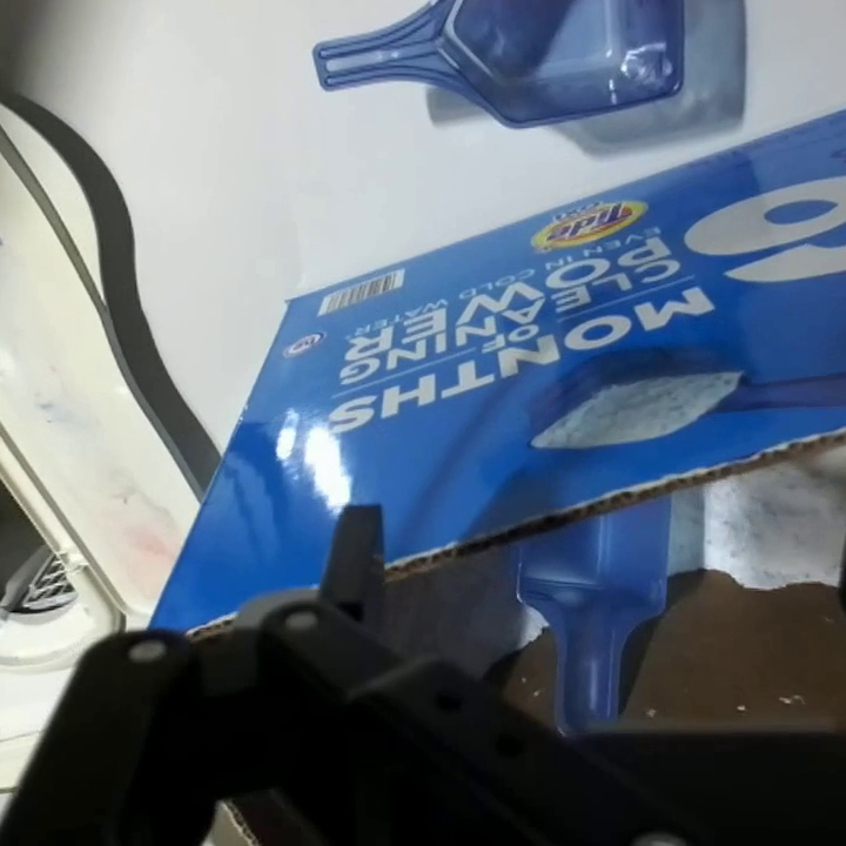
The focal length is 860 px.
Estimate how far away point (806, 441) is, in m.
0.177
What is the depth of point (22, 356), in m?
0.414
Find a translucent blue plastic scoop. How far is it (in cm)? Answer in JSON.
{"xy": [548, 60], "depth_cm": 36.7}
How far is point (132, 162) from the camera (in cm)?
38.6
